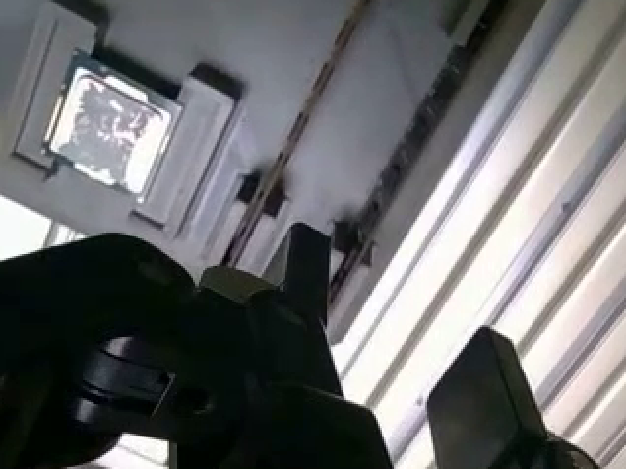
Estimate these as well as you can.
To pick up the square silver processor chip, how wide is it across? (in cm) No need to be exact. Leave out the unit.
4
Compute the depth of the square silver processor chip in camera coordinates. (in cm) No need to be exact. Leave out the unit.
25
